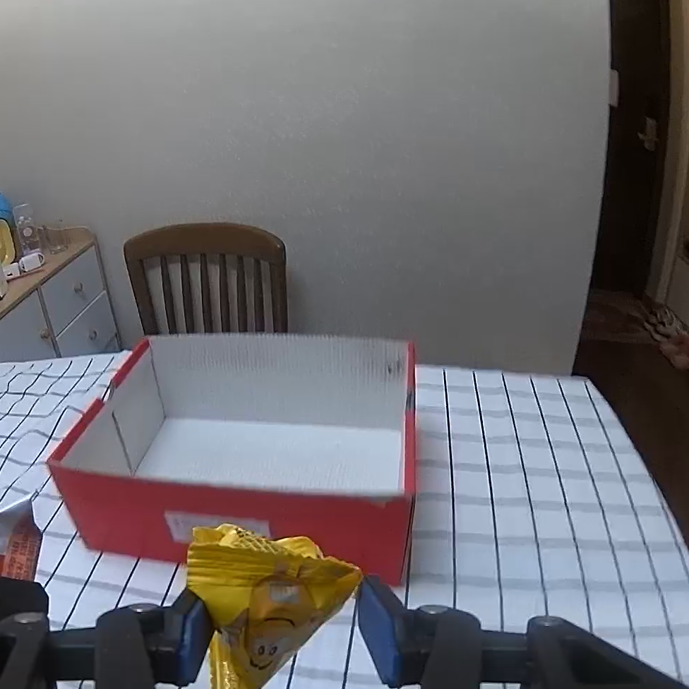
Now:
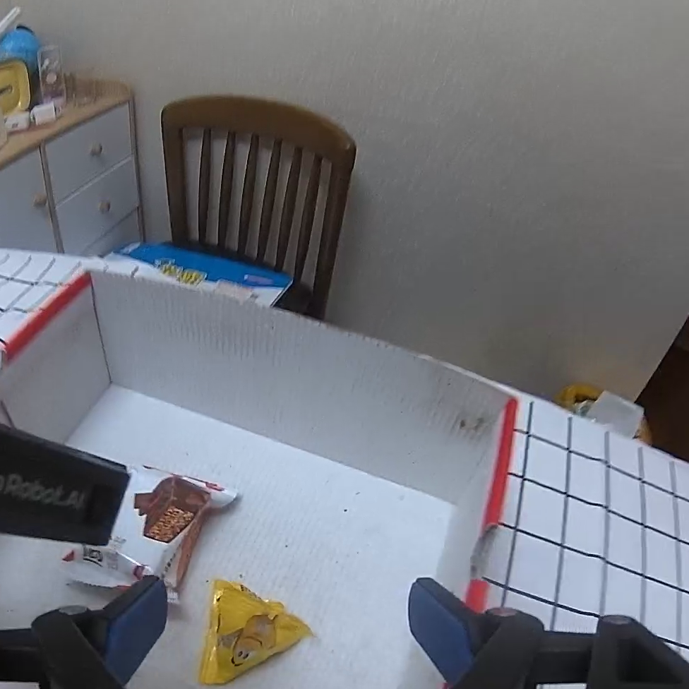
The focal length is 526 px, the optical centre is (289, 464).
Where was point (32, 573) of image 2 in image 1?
hidden
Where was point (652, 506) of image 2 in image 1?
[545, 407]
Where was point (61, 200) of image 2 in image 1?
[59, 332]
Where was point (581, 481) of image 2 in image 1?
[487, 404]
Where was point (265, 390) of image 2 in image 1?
[268, 390]
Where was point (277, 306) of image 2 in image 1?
hidden
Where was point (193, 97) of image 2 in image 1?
[147, 231]
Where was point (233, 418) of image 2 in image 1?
[251, 417]
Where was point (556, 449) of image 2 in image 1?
[465, 391]
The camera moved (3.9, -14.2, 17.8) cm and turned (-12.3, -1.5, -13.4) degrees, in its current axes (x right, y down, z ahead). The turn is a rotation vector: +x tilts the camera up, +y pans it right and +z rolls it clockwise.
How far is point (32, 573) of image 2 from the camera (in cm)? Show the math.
Same point in image 1: hidden, so can't triangulate
Estimated depth ≈ 28.5 cm
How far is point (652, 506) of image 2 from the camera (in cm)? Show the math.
Same point in image 1: (545, 407)
Lens distortion: too large to triangulate
Estimated depth ≈ 34.7 cm
